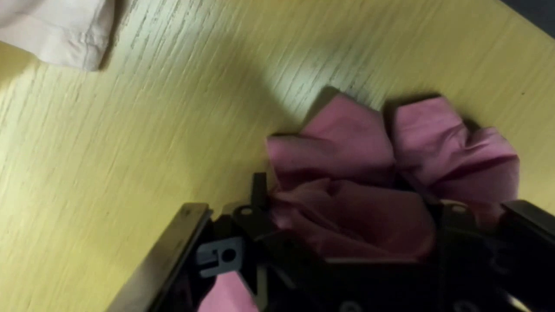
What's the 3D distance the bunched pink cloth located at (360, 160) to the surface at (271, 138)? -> 53 mm
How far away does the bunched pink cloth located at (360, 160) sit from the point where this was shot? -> 183 mm
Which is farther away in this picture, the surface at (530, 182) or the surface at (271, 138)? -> the surface at (530, 182)
